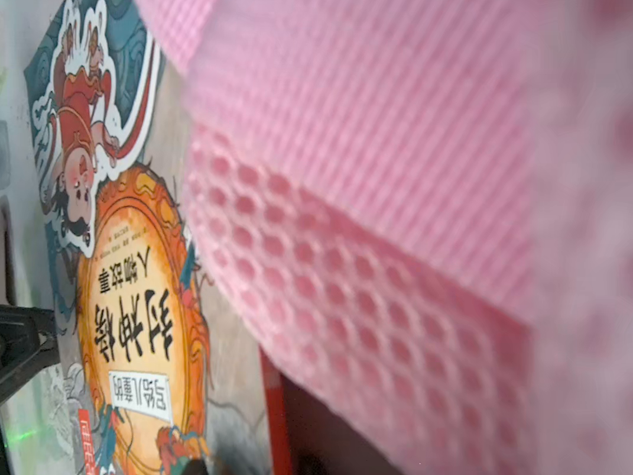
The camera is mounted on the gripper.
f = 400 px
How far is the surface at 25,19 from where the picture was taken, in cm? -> 22cm
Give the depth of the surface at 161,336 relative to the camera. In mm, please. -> 126mm
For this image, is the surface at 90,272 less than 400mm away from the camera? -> Yes
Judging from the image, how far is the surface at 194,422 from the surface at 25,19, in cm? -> 24cm
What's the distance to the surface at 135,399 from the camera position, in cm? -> 14cm
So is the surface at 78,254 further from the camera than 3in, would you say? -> Yes
